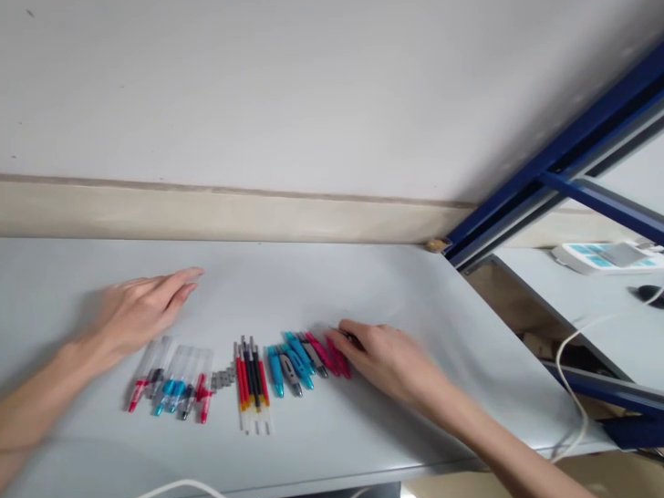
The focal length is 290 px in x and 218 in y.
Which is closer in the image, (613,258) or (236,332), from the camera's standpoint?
(236,332)

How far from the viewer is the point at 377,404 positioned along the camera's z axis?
1.165 ft

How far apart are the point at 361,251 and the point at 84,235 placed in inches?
19.57

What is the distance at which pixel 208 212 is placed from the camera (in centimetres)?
42.7

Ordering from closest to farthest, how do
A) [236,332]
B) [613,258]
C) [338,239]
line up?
1. [236,332]
2. [338,239]
3. [613,258]

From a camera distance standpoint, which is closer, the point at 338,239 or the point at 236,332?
the point at 236,332

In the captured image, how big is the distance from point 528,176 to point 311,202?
32.2 centimetres

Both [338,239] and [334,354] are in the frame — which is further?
[338,239]

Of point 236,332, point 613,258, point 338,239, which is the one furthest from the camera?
point 613,258

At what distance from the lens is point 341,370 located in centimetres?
37.1

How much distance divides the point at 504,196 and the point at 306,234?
1.063ft

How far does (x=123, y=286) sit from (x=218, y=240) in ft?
0.760

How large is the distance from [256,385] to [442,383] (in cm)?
18.6

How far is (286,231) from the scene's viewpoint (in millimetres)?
499

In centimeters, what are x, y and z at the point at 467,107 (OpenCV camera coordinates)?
(17.7, -25.3, 42.1)

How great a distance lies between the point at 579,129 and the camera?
441 mm

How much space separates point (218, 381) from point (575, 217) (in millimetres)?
872

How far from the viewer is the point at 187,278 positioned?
294 mm

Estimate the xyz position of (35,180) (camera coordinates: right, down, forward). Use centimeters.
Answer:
(-42.5, -12.9, 32.5)

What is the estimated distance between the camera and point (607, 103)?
0.415 metres

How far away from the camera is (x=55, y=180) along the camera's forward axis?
0.335 meters

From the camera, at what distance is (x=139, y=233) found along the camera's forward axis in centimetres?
43.8

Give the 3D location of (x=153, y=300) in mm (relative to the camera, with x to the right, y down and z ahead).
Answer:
(-179, 69, 265)
